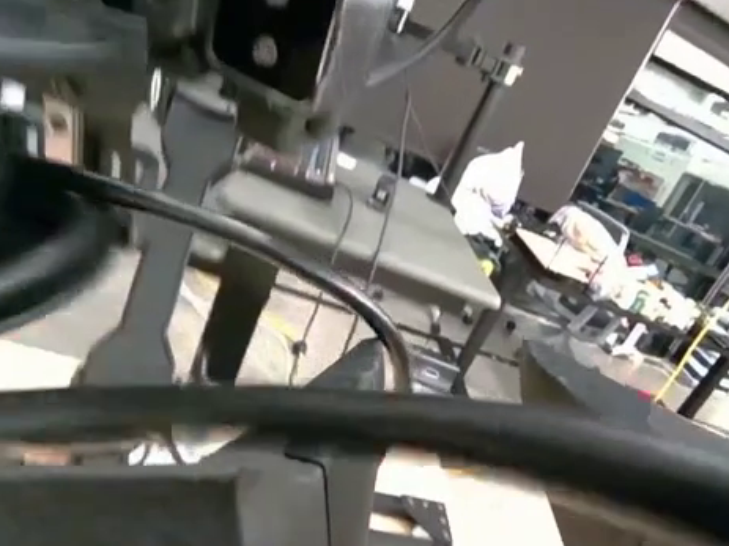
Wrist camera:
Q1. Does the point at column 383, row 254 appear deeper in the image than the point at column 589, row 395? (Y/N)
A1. Y

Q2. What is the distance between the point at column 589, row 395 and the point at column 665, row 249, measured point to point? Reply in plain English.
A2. That's roughly 421.3 cm.

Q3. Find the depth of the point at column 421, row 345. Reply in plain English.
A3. I'd estimate 264.3 cm.

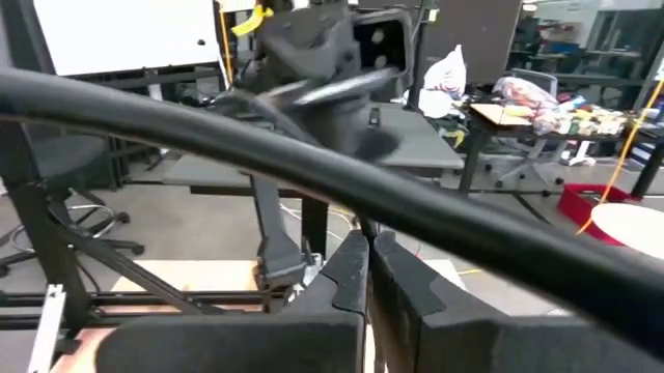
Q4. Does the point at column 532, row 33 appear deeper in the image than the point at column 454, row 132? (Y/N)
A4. Y

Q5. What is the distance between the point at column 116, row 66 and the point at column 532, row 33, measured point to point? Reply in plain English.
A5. That's roughly 368.6 cm.

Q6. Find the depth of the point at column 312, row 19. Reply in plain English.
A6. I'd estimate 20.9 cm.

